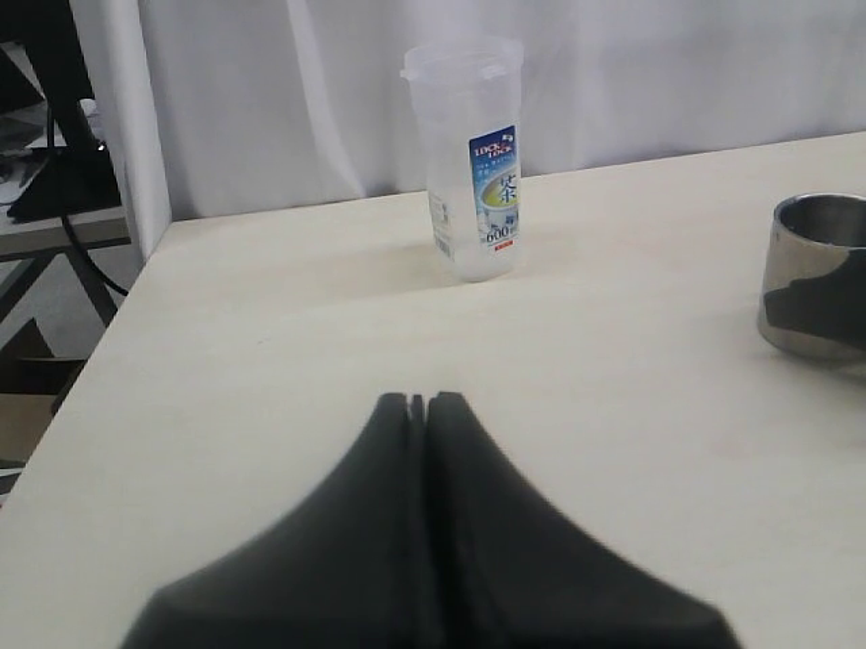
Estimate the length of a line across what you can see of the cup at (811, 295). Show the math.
Physical size ≈ 10.1 cm
Edges: (811, 195), (811, 358)
Apparent size = 358 − 195 = 163 px
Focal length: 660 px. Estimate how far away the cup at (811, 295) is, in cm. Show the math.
Distance = focal length × physical size ÷ apparent size = 660 × 10.1 ÷ 163 = 40.9 cm
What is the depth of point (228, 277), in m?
0.58
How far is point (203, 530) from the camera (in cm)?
35.0
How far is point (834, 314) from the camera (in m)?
0.38
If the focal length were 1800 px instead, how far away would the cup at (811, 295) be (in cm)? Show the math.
Distance = focal length × physical size ÷ apparent size = 1800 × 10.1 ÷ 163 = 111.5 cm
